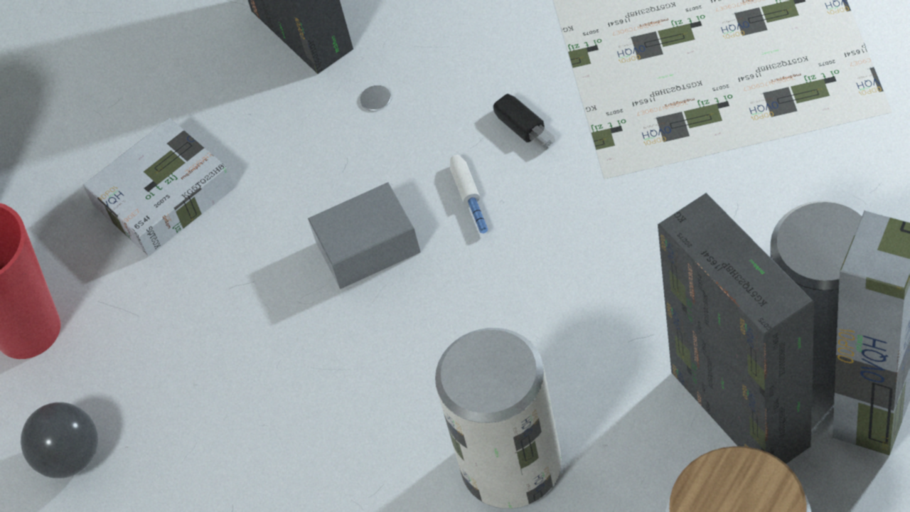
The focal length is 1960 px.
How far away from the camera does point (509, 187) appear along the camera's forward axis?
1405 millimetres

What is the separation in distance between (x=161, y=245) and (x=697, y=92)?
40.4cm

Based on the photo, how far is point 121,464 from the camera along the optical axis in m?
1.321

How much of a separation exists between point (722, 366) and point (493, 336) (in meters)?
0.142

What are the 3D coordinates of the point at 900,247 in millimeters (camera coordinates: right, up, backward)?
(250, 5, -1101)

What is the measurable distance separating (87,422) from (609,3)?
1.662ft

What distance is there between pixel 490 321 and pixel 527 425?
0.569 ft

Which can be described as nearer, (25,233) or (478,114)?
(25,233)

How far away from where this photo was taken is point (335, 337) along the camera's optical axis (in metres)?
1.354

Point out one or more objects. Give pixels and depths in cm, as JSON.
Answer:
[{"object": "coin", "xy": [375, 98], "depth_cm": 146.6}, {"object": "ball", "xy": [59, 440], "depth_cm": 128.4}]

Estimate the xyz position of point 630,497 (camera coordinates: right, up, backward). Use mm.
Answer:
(112, -154, -1255)

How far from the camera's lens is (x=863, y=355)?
116.1 cm

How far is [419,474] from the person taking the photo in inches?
50.61

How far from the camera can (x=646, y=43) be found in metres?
1.462

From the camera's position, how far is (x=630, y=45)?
1463 mm

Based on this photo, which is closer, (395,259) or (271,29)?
(395,259)

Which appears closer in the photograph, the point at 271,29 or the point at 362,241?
the point at 362,241

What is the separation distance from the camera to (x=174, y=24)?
1.539 metres
